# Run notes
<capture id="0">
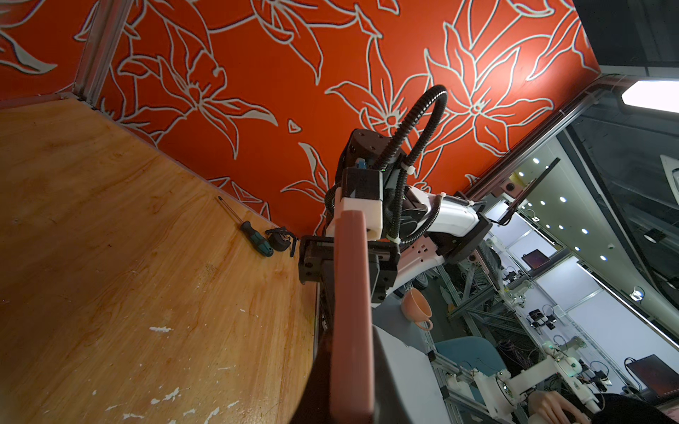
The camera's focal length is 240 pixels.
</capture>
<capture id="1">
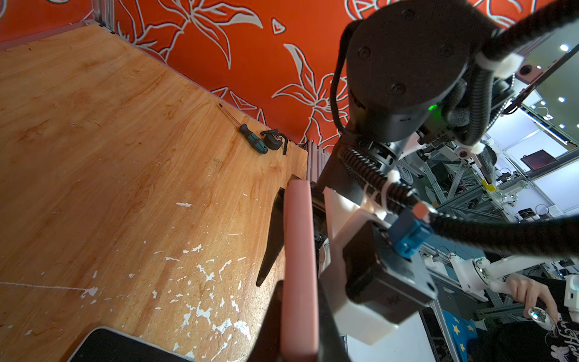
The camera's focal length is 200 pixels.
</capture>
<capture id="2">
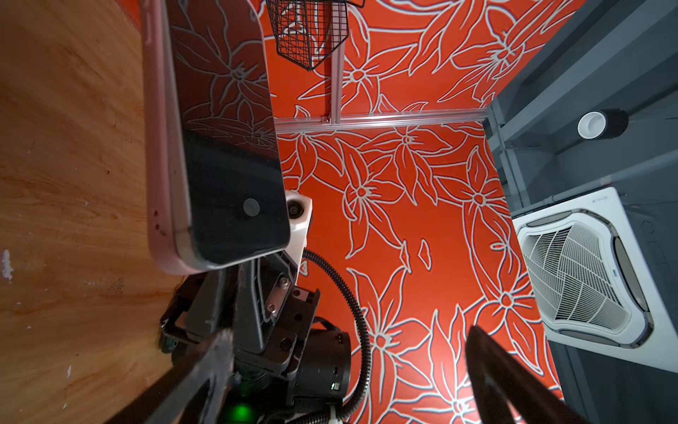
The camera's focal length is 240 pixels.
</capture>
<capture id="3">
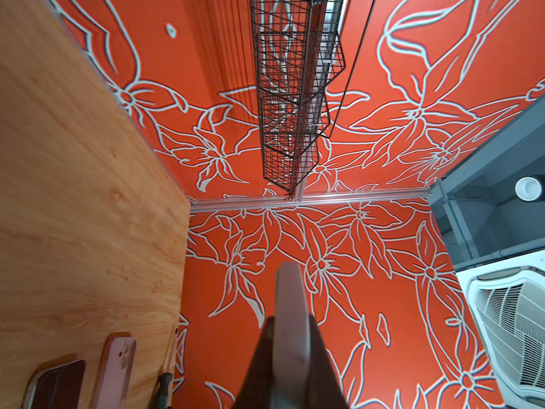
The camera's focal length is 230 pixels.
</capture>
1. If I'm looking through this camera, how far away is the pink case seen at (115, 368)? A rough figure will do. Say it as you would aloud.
Forty-one centimetres.
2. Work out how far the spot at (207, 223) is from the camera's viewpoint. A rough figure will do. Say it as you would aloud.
Eighty-eight centimetres.
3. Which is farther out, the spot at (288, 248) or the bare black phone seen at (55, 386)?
The spot at (288, 248).
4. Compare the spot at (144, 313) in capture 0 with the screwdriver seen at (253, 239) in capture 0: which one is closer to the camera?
The spot at (144, 313) in capture 0.
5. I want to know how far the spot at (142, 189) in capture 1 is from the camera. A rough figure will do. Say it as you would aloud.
Thirty-nine centimetres.
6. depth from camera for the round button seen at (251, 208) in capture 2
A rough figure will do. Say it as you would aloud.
Twelve centimetres.
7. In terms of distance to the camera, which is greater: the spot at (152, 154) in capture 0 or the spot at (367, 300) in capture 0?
The spot at (152, 154) in capture 0.
